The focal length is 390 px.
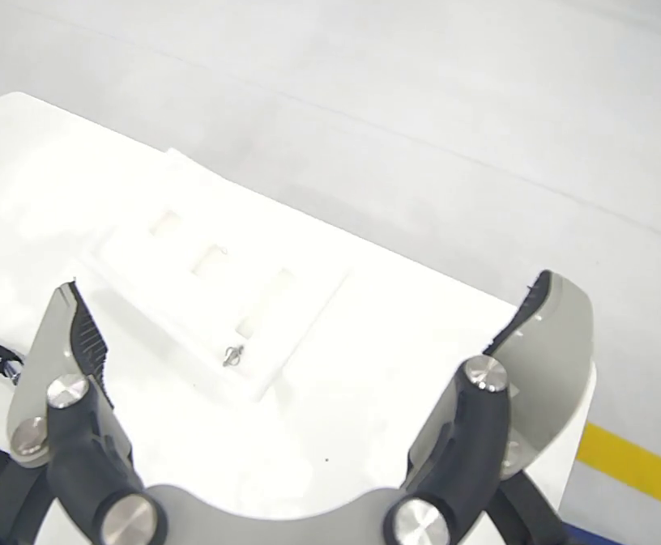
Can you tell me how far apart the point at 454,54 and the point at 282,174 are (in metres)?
0.787

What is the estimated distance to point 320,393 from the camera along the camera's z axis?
44.9 centimetres

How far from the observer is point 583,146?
1.264m

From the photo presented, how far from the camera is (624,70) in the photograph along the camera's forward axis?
1.373 meters

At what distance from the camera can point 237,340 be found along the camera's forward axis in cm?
43.6

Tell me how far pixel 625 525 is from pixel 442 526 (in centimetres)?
125.9

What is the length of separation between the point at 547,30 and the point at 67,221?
171.9 cm

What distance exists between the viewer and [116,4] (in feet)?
4.782

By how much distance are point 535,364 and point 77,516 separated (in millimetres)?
94

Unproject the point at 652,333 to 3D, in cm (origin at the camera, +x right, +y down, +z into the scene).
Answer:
(85.8, 16.2, 107.0)

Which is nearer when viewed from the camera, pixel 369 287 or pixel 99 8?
pixel 369 287

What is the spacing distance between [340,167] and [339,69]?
0.419 meters

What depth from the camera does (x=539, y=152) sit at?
125.3 centimetres

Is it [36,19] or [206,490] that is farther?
[36,19]

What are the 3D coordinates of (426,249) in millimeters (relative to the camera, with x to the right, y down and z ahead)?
(269, -70, 1138)

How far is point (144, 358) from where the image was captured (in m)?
0.458

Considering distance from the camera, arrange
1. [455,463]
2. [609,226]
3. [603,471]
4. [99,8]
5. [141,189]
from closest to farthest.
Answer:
[455,463] < [141,189] < [603,471] < [609,226] < [99,8]

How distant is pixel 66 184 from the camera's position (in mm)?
531

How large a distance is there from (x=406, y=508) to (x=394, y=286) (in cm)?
43.7

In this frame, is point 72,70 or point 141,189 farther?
point 72,70

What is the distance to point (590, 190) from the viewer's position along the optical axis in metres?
1.210

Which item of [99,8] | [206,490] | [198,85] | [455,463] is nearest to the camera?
[455,463]

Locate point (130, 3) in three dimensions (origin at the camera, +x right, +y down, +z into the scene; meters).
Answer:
(-0.831, -1.121, 1.459)
